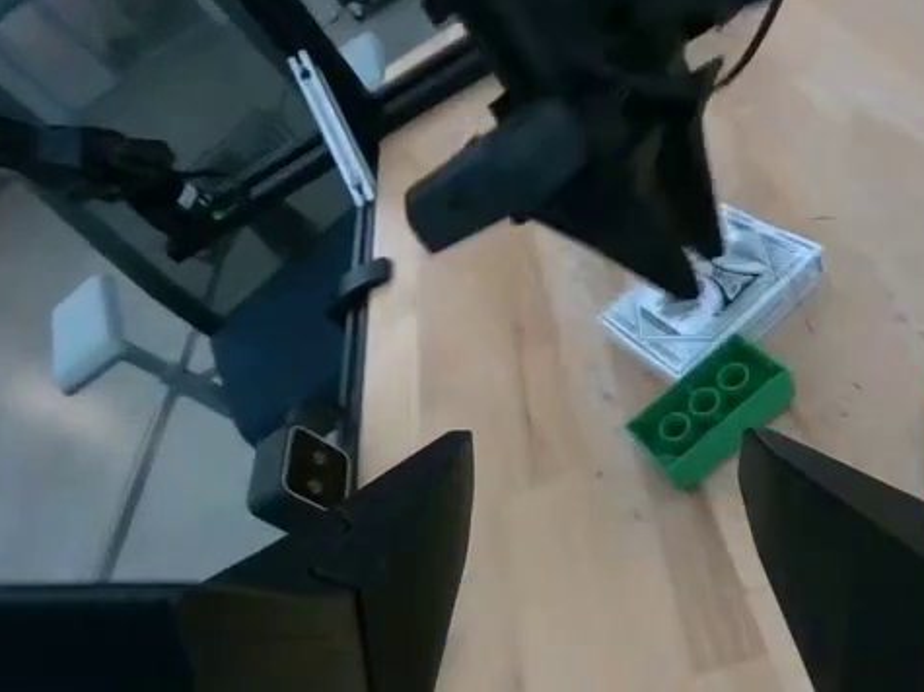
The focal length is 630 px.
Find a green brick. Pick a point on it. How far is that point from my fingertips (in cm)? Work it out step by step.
Where the fingertips would meet: at (604, 453), depth ≈ 10.9 cm
Green brick: at (724, 401), depth ≈ 25.9 cm
Forward = object depth - fingertip depth = 25.9 - 10.9 = 15.0 cm
Right of the fingertips ≈ 6.4 cm
Down from the fingertips ≈ 0.4 cm
Straight-line distance = √(forward² + right² + down²) = √(15.0² + 6.4² + 0.4²) = 16.3 cm
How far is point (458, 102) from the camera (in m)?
0.609
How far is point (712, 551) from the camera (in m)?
0.244
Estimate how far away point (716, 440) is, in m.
0.253
